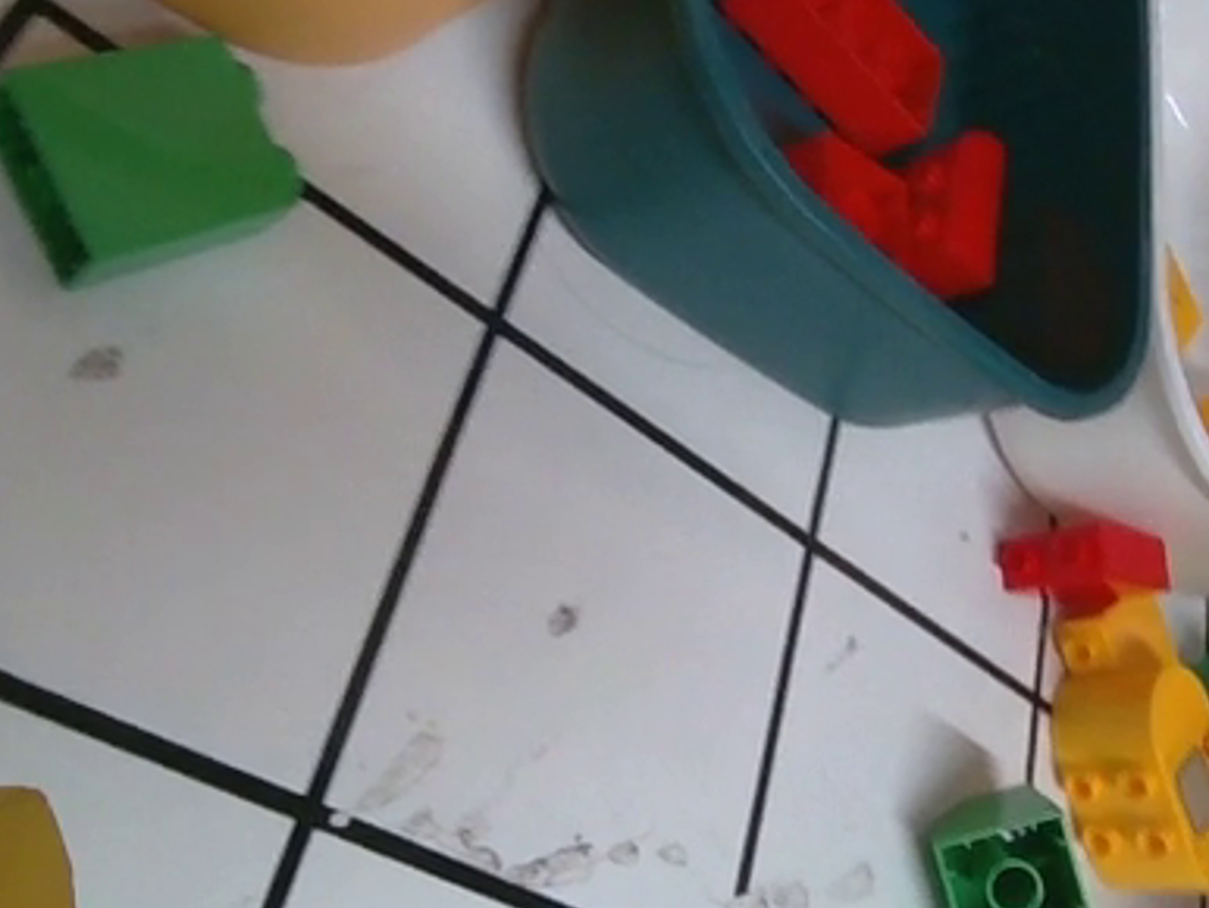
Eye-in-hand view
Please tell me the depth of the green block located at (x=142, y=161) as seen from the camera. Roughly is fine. 19 centimetres.
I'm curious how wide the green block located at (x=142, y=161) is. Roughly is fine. 4 centimetres.
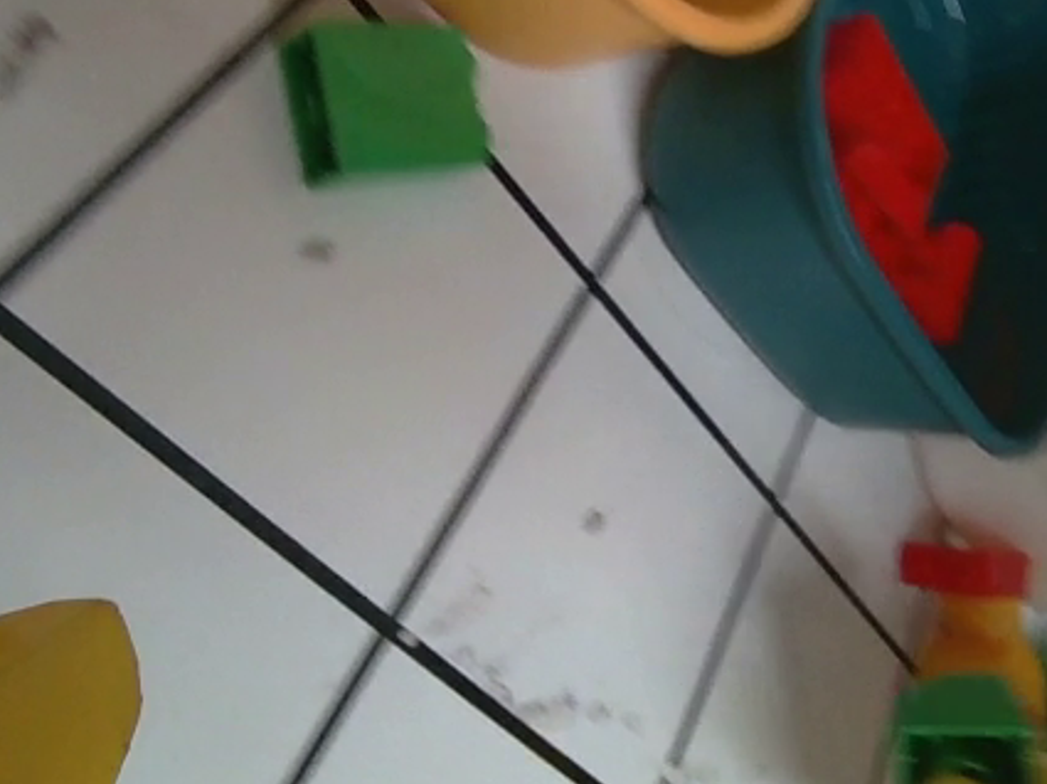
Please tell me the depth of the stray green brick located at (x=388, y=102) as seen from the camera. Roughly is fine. 20 centimetres.
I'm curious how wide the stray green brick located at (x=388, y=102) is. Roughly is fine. 4 centimetres.
